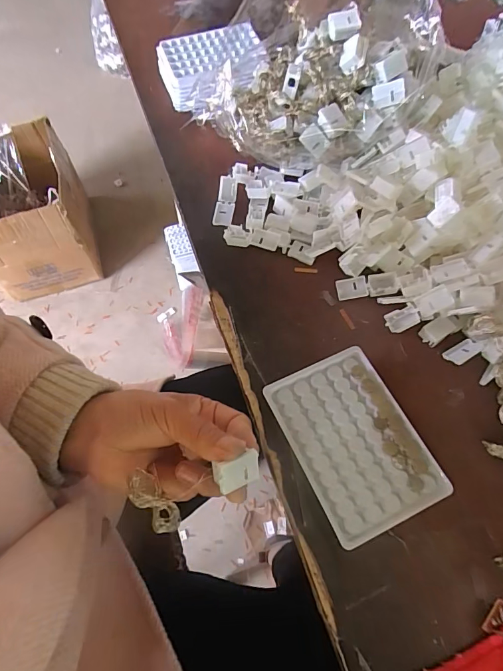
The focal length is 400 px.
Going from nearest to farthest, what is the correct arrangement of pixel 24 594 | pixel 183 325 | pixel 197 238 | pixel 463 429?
pixel 24 594, pixel 463 429, pixel 197 238, pixel 183 325

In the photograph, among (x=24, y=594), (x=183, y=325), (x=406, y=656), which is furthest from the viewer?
(x=183, y=325)

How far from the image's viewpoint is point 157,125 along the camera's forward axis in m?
0.491

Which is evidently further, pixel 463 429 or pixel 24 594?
pixel 463 429

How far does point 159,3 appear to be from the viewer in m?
0.615

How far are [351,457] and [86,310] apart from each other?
1.083 metres

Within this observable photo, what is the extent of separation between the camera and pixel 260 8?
1.232 ft

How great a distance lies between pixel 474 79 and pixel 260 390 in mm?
397

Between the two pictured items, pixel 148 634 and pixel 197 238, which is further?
pixel 197 238

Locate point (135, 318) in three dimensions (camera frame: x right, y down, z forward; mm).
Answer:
(-346, -53, 1184)

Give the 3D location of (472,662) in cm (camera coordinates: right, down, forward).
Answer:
(13.7, 20.3, 26.5)

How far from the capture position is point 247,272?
402mm

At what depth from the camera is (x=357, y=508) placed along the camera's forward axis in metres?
0.305

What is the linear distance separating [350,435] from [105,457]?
0.609 ft

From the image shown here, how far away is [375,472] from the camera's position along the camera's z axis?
314 mm

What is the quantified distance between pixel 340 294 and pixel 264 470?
28.83 inches

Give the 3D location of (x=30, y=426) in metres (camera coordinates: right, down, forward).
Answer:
(-0.155, 0.063, 0.276)

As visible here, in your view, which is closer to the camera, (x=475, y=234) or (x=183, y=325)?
(x=475, y=234)

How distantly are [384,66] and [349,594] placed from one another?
1.368 ft

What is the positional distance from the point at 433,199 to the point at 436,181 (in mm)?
17

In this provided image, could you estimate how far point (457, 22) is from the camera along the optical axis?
0.628 meters

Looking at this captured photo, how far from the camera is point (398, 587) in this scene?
11.30 inches

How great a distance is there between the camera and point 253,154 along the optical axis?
430mm
